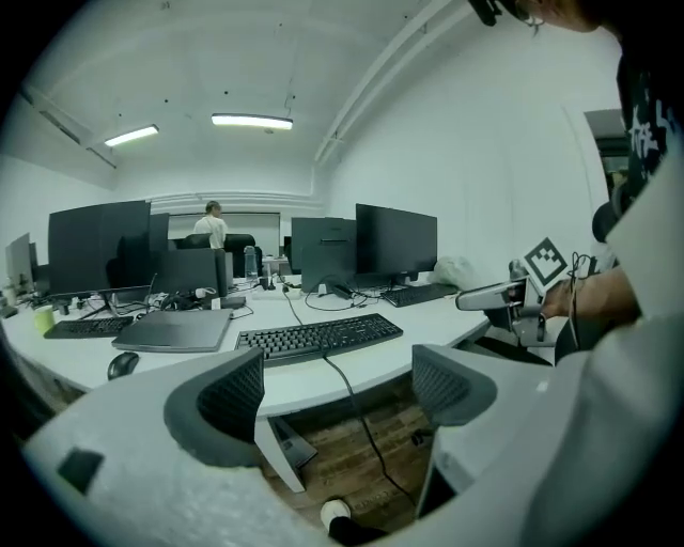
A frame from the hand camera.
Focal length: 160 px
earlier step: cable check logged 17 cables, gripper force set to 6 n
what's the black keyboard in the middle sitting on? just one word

desk

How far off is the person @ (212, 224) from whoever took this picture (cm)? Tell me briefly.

Looks like 177.1cm.

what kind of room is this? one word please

office

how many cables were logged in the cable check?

17 cables

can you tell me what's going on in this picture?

it's a fisheye view from a gripper of a white desk with monitors, keyboards, a closed laptop and a mouse, with one person partly in view on the right and another in the background.

